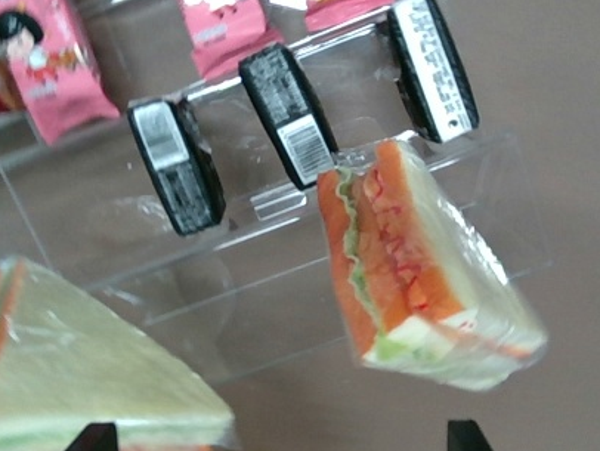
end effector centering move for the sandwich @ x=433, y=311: Right by 4.7 centimetres, then up by 2.1 centimetres
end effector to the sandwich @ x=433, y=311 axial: 4.1 centimetres
